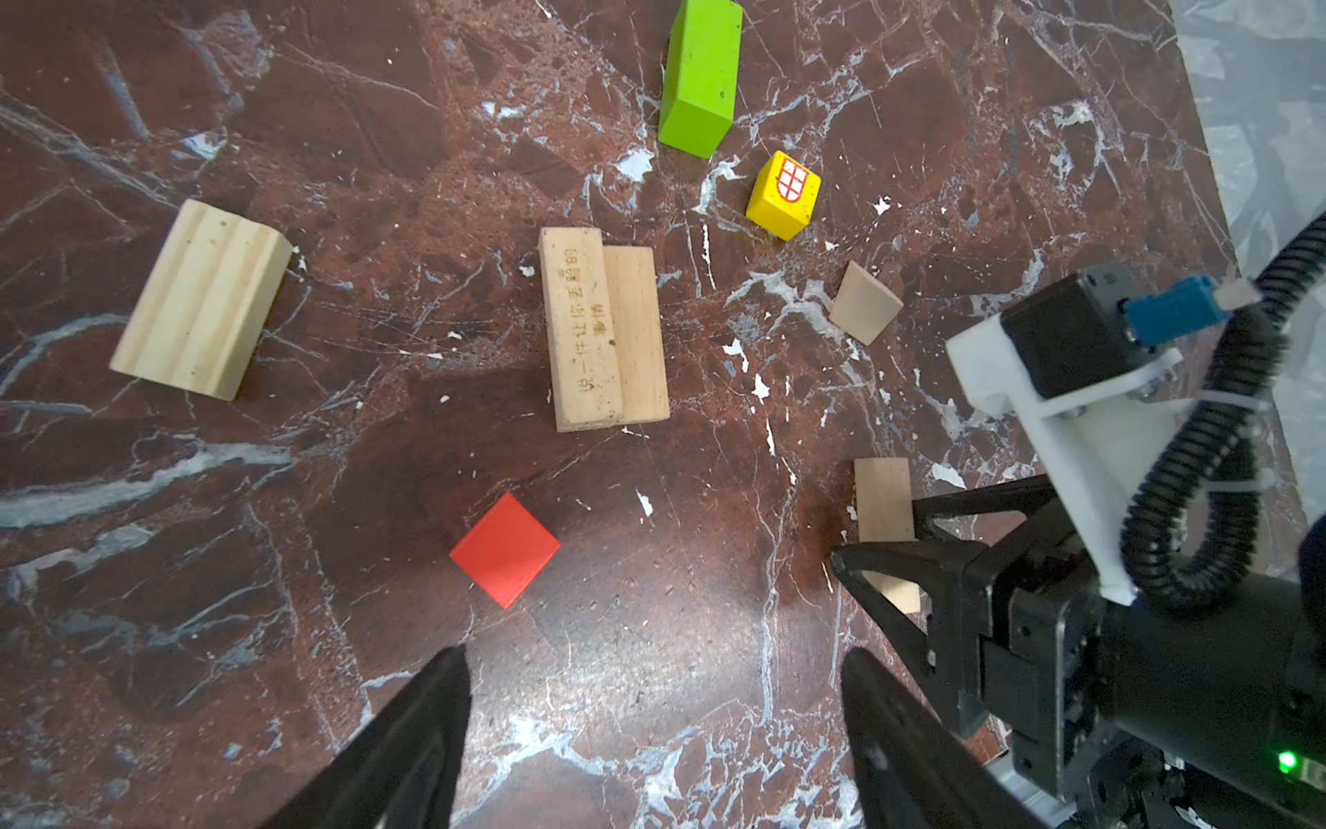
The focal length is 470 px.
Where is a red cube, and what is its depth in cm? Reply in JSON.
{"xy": [505, 550], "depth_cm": 18.2}
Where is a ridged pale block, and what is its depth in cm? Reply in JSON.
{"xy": [201, 301], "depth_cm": 16.0}
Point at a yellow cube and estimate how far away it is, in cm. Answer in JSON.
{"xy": [784, 194], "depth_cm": 24.0}
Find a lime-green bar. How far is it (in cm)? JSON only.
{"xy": [699, 78], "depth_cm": 22.0}
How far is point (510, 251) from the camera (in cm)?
21.2
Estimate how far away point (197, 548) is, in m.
0.16
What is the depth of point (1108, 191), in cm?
36.8
